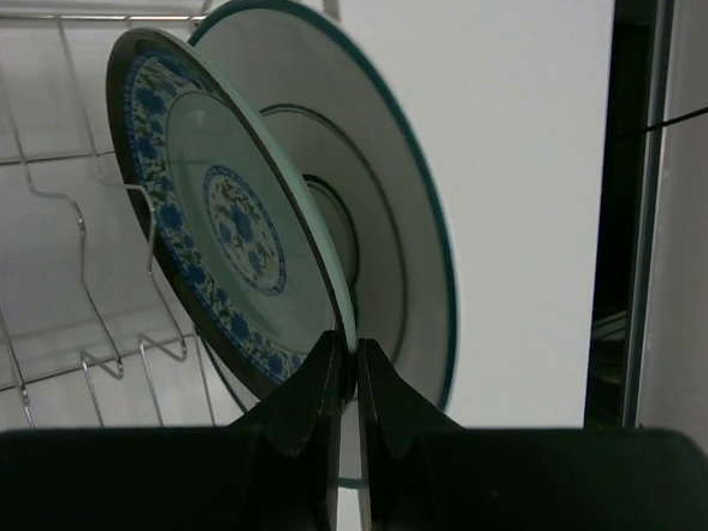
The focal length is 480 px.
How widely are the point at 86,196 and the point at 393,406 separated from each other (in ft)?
0.792

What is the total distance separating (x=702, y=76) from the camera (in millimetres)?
561

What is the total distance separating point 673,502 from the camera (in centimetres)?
3.0

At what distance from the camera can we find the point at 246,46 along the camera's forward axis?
0.176 metres

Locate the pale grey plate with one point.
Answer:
[400, 266]

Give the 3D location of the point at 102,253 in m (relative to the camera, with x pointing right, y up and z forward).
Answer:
(-0.144, 0.007, 0.270)

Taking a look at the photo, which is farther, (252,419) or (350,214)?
(350,214)

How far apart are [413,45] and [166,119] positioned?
0.217m

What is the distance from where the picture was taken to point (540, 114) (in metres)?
0.418

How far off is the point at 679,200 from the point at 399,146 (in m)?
0.618

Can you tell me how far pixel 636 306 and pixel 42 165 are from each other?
2.266 ft

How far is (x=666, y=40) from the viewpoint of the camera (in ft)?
1.884

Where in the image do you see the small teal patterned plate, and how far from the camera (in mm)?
[219,224], 203 mm

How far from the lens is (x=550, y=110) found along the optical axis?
0.424m

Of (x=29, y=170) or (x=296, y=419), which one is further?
(x=29, y=170)

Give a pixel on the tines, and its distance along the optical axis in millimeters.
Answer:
[102, 326], 275 millimeters

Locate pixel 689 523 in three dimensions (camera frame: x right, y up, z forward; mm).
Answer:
(21, -16, 29)

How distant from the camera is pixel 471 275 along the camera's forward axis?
0.413m

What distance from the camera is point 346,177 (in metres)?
0.167

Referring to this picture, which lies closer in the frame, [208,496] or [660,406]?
[208,496]
